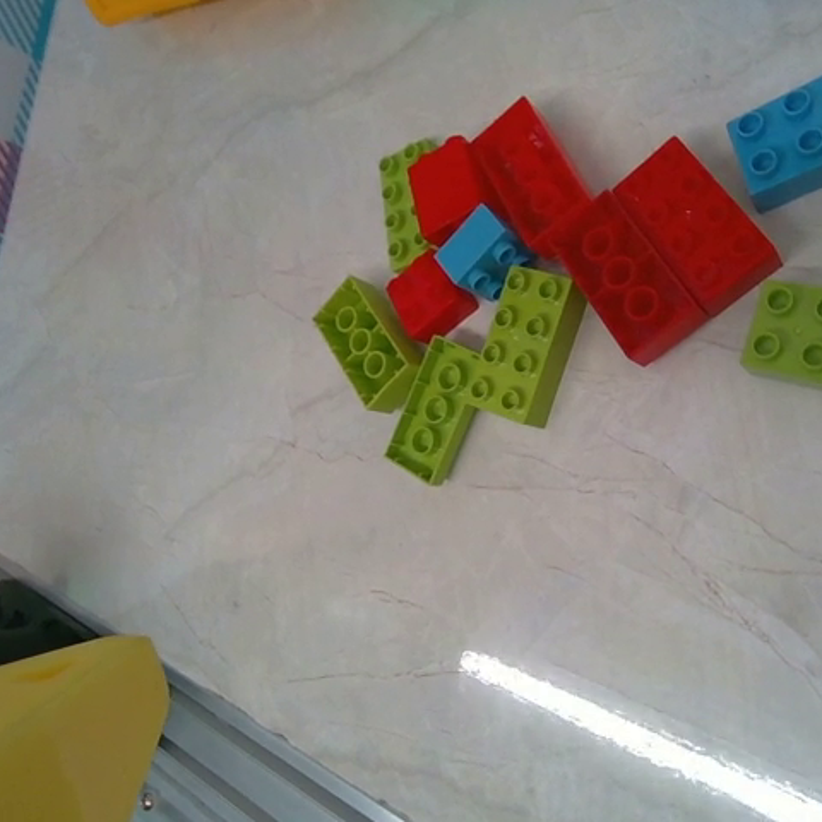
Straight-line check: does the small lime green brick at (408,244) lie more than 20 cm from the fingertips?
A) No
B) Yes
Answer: B
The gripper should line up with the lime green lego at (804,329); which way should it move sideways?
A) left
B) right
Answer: B
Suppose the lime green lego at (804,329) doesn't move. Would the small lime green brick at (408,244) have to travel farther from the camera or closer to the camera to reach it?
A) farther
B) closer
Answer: B
